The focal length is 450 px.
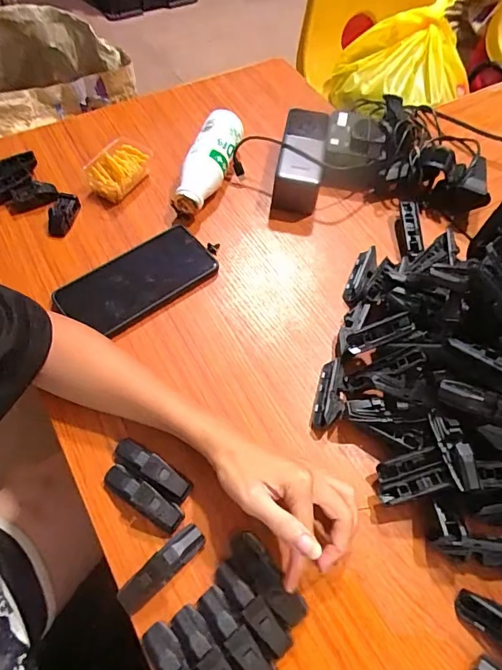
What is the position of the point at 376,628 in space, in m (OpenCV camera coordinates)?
(0.096, 0.224, 0.341)

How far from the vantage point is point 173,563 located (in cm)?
33.7

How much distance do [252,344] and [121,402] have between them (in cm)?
14.3

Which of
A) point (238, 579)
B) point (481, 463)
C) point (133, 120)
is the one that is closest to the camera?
point (238, 579)

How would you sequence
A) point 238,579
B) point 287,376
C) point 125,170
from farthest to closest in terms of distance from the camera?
point 125,170, point 287,376, point 238,579

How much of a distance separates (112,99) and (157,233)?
274 mm

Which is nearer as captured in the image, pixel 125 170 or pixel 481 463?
pixel 481 463

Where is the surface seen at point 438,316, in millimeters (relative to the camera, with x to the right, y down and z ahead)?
(185, -18, 442)

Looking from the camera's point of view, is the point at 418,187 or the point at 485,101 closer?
the point at 418,187

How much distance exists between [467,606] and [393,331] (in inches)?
9.20

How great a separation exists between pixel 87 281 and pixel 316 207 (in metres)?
0.283

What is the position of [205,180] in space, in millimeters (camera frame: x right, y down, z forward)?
(-51, -174, 506)

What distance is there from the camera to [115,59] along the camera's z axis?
26.39 inches

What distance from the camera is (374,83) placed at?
91.0 cm

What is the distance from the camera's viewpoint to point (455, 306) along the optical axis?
1.403ft

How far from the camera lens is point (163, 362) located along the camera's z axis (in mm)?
443

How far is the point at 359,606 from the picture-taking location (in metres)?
0.347

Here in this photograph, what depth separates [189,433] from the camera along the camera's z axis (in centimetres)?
36.7

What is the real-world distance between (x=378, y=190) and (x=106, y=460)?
441mm

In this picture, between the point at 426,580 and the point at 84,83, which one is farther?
the point at 84,83

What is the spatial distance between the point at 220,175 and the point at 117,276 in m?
0.171

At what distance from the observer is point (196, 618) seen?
330 mm

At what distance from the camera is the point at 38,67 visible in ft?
2.279
